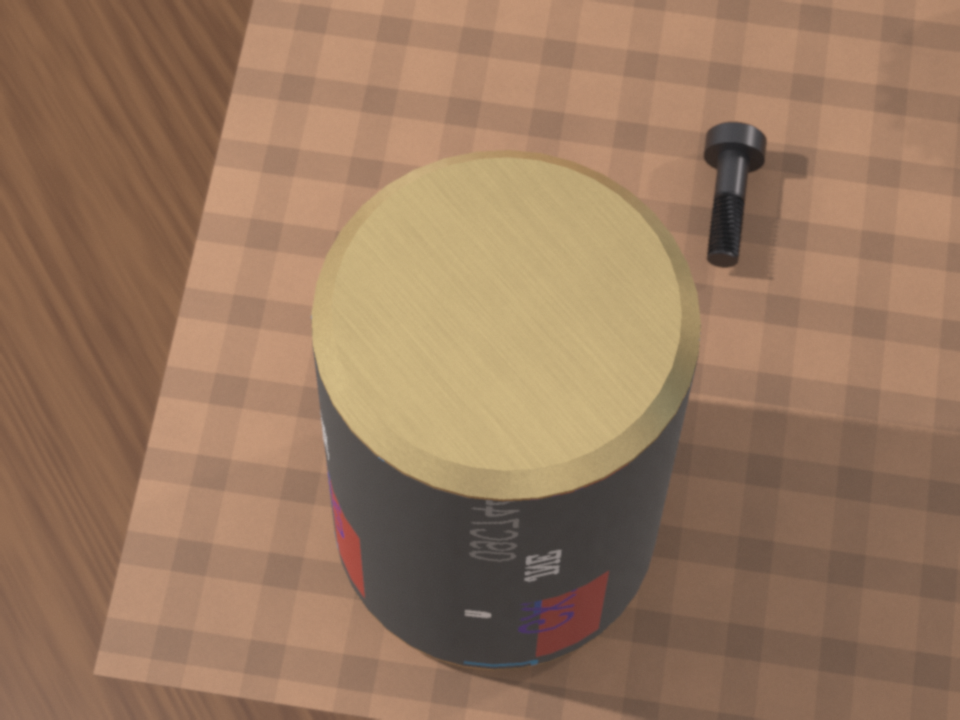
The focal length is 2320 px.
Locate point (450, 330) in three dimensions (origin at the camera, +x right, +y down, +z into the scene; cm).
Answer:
(-0.6, -0.6, 43.6)

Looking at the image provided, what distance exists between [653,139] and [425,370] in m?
0.169

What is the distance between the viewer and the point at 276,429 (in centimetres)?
54.7

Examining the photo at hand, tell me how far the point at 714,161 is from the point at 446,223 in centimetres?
14.5

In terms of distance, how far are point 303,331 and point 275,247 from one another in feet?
0.079

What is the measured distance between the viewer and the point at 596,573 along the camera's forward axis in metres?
0.478

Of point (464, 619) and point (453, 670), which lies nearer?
point (464, 619)

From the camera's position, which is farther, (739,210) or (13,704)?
(13,704)

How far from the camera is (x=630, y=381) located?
1.418 feet

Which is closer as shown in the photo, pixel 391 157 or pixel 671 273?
pixel 671 273

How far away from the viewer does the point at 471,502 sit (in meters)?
0.429

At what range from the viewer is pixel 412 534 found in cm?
45.5

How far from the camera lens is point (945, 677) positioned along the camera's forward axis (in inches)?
20.60

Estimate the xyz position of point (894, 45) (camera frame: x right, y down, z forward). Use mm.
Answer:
(106, -81, 595)

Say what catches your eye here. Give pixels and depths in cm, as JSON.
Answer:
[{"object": "bolt", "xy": [733, 168], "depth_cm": 56.6}]

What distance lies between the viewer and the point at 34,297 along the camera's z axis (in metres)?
1.292

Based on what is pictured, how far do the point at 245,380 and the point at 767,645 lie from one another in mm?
137

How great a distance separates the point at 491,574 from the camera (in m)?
0.462
